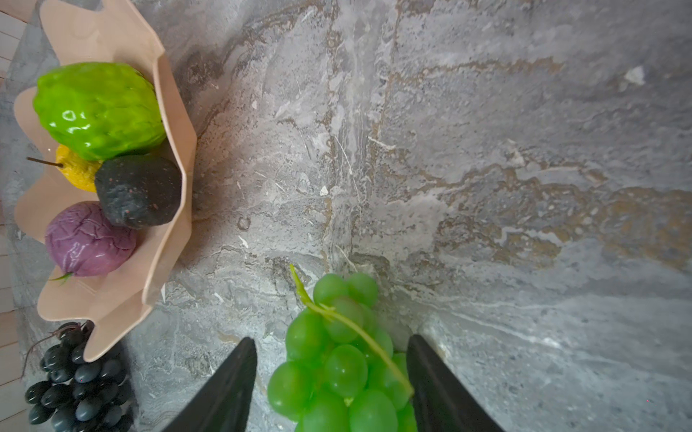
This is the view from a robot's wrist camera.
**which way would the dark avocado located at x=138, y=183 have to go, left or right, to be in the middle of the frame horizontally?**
right

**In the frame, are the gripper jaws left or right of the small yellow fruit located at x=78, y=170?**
right

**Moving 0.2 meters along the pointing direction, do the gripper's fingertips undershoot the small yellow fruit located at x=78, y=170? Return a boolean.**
false

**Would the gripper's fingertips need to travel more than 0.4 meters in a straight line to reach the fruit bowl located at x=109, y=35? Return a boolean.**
false

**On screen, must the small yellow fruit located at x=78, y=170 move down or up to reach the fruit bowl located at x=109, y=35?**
up

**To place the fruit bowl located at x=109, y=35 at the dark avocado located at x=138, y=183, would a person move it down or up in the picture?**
down

